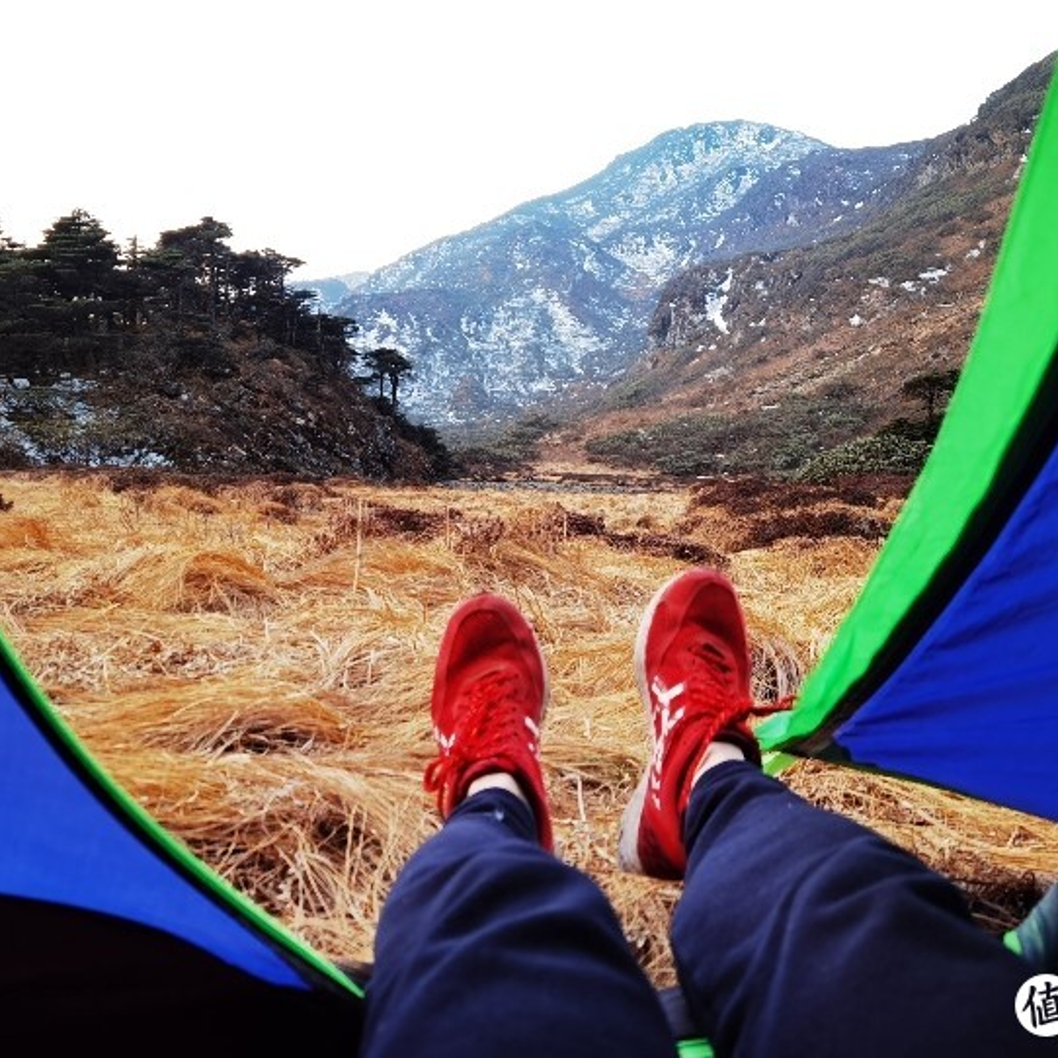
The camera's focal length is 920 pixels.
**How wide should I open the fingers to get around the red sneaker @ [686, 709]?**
4.1 inches

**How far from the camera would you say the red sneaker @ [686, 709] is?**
28.4 inches

